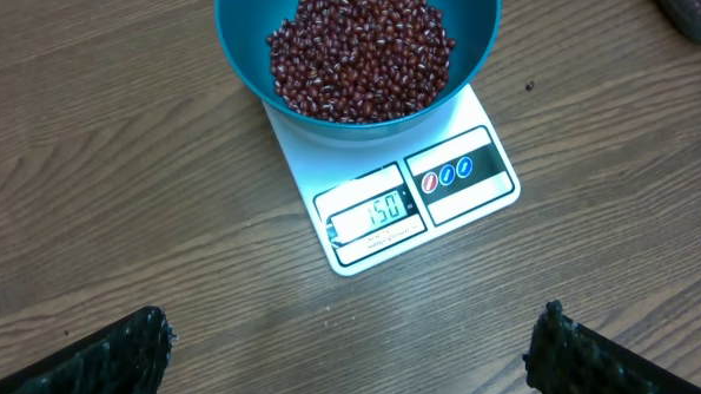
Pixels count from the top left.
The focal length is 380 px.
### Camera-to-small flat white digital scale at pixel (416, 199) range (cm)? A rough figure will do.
28 centimeters or so.

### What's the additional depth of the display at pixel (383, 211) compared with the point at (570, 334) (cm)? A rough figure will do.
The display at pixel (383, 211) is farther by 20 centimeters.

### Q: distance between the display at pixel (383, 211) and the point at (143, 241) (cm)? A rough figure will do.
About 19 centimeters.

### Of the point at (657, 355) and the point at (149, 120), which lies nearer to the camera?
The closer one is the point at (657, 355).

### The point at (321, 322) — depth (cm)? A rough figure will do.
28 centimeters from the camera.

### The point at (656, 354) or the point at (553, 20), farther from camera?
The more distant is the point at (553, 20).

